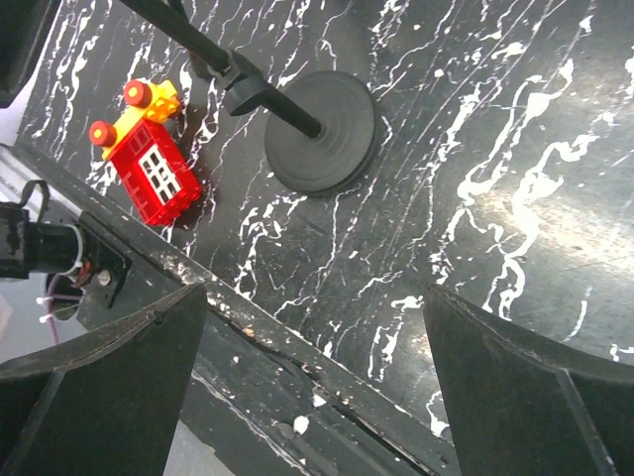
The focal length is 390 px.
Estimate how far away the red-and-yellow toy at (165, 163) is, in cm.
42.4
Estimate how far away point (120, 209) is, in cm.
48.7
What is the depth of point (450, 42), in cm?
31.5
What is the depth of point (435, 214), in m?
0.310
